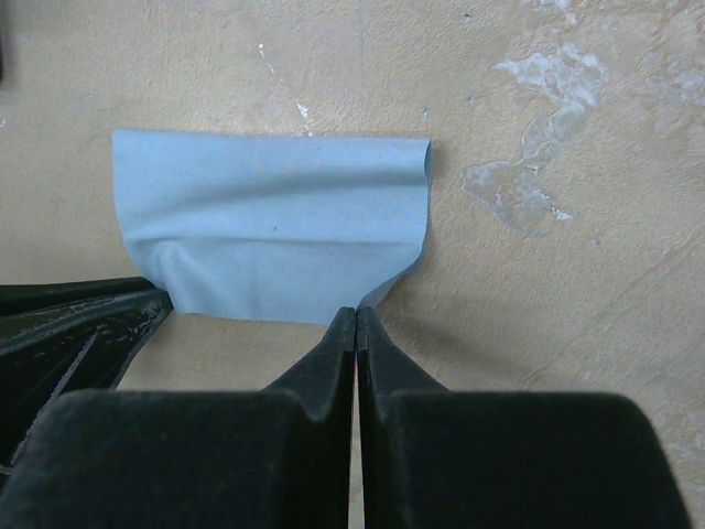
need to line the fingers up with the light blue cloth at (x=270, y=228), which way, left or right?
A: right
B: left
B: left
